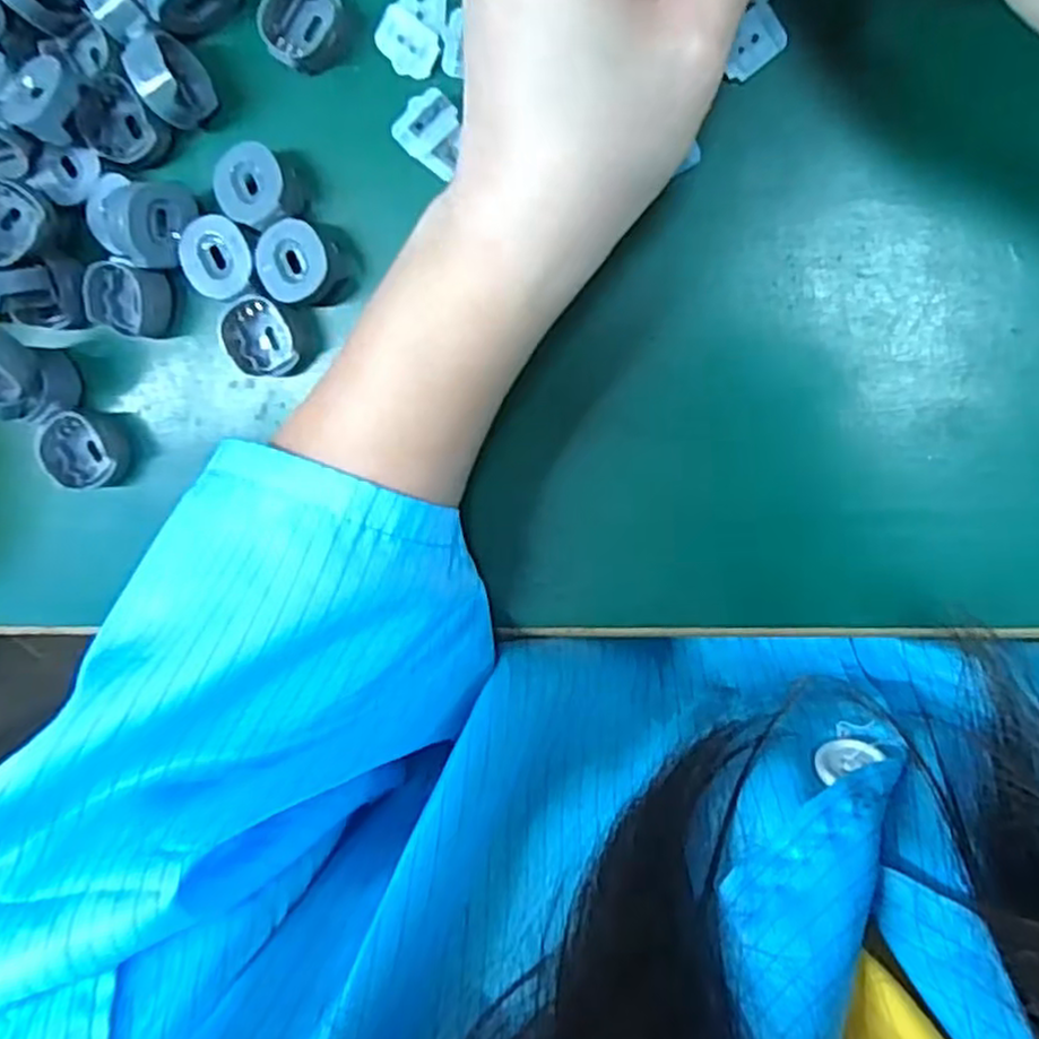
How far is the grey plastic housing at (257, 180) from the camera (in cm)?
27.1
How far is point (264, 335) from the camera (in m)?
0.267
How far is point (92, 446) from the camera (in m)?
0.278
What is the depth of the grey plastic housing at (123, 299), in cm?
27.8
